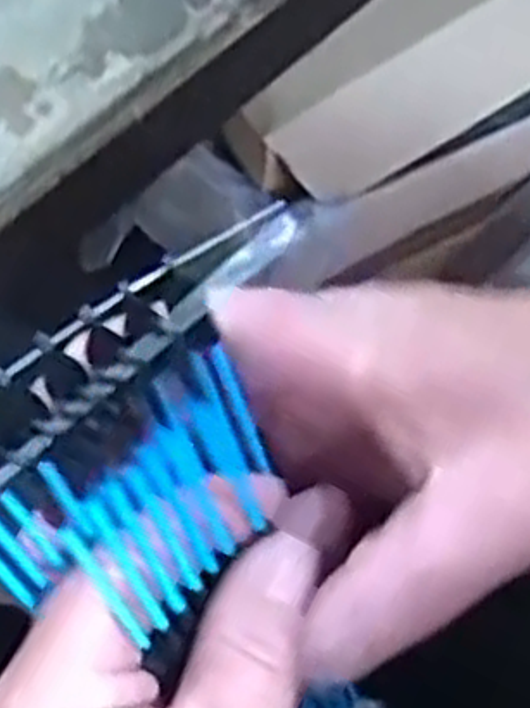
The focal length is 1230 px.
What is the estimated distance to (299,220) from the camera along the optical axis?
916mm

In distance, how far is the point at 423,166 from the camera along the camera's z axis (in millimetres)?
946

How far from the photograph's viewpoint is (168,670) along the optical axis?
0.240 metres

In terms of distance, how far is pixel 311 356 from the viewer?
9.59 inches

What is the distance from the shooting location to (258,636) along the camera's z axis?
236 mm

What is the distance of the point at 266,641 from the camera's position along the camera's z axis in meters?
0.236

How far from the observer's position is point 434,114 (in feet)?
3.153

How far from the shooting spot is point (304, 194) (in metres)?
0.899

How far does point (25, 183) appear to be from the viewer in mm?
298
